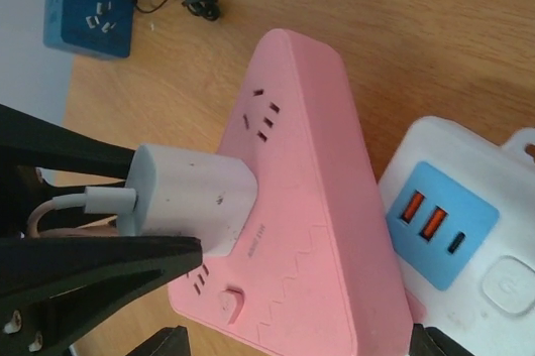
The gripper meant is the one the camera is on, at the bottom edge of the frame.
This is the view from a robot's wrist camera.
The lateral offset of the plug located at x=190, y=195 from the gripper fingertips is four centimetres left.
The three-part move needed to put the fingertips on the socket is zero centimetres right, one centimetre up and five centimetres forward.
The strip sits twelve centimetres from the camera.
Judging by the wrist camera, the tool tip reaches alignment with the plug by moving up.
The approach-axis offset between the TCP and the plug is six centimetres.
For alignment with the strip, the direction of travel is right.
